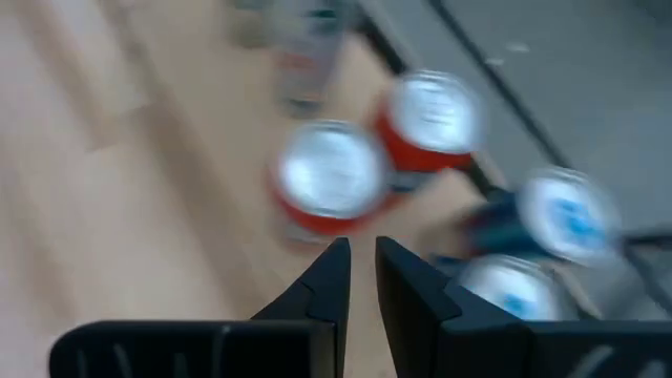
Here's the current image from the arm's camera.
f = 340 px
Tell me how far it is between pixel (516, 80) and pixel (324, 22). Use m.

Roughly 1.63 m

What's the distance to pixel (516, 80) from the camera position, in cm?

Roughly 155 cm

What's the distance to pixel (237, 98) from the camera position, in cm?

Roughly 31 cm

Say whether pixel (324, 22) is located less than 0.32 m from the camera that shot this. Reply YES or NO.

YES

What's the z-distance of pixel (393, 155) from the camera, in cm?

Roughly 21 cm

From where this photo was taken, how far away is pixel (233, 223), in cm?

Roughly 33 cm

